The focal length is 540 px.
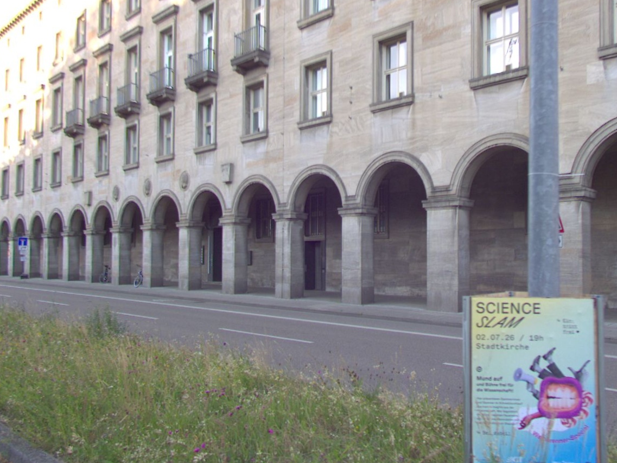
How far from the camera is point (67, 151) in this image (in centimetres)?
3754

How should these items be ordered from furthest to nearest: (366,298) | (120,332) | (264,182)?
(264,182), (366,298), (120,332)

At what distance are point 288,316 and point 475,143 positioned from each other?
7.45m

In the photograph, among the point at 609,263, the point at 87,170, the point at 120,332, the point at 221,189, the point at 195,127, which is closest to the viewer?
the point at 120,332

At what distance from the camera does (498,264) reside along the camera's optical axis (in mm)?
18362

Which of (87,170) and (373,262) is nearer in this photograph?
(373,262)

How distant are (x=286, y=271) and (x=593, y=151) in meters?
11.9

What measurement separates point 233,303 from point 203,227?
282 inches

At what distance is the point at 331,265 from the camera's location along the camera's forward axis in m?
24.2

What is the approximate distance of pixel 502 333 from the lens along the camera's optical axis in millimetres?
12624

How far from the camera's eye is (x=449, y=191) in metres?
15.9

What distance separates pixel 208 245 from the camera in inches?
1225

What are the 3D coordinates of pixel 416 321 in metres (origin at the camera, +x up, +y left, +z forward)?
(-2.40, -2.97, 14.61)

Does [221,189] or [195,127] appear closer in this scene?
[221,189]

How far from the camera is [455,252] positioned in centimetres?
1575

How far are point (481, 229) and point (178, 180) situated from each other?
15152 millimetres

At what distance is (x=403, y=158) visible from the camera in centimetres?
1720

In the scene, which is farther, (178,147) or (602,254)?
(178,147)

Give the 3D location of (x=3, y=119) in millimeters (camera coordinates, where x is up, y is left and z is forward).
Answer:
(9044, 25338, 47663)

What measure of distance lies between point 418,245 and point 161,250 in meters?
14.8

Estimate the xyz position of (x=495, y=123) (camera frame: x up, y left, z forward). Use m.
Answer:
(2.96, -5.29, 14.96)

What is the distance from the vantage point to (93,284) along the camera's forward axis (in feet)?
112

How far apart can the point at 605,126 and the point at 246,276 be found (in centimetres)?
1569
